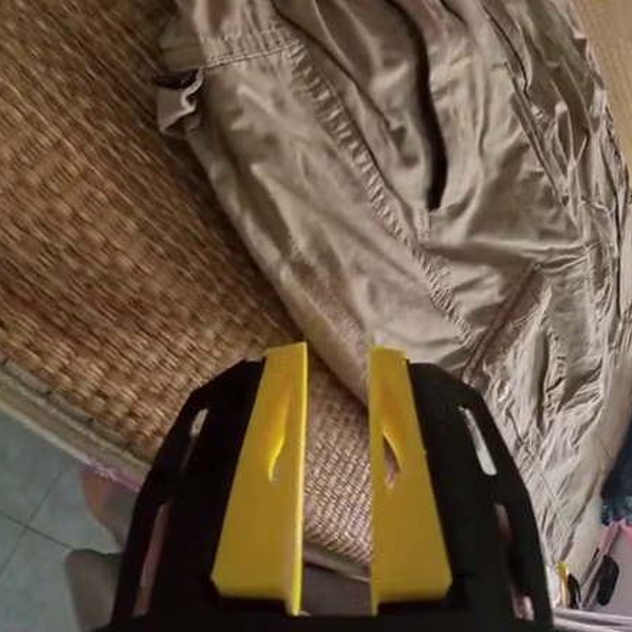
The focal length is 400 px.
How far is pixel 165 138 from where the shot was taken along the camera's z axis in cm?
18.2

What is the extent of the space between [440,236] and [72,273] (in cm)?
24.0

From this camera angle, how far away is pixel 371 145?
21.6cm

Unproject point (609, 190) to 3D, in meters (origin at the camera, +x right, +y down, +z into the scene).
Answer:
(0.461, -0.209, 0.524)

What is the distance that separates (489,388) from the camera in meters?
0.332

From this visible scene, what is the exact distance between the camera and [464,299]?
1.023 ft

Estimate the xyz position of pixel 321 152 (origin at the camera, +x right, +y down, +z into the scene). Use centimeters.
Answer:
(0.2, -8.5, 20.2)

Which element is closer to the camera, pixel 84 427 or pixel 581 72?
pixel 84 427

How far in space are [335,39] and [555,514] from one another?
0.803 metres

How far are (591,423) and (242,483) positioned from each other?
79.7 cm

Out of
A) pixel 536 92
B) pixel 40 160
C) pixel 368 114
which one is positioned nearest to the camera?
pixel 40 160

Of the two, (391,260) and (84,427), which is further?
(391,260)

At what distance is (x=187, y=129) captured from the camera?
172 mm

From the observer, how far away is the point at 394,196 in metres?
0.245

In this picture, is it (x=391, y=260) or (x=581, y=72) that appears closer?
(x=391, y=260)

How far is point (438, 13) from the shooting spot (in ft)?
0.669

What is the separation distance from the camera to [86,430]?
0.174 meters

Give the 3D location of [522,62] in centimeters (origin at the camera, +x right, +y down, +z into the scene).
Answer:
(19.7, -25.4, 32.4)

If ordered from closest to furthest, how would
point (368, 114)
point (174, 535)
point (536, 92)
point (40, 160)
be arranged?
1. point (174, 535)
2. point (40, 160)
3. point (368, 114)
4. point (536, 92)

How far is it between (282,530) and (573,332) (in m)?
0.476

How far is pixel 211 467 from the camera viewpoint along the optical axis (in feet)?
0.264

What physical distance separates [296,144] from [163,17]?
0.338ft

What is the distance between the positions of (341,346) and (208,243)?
0.092 metres
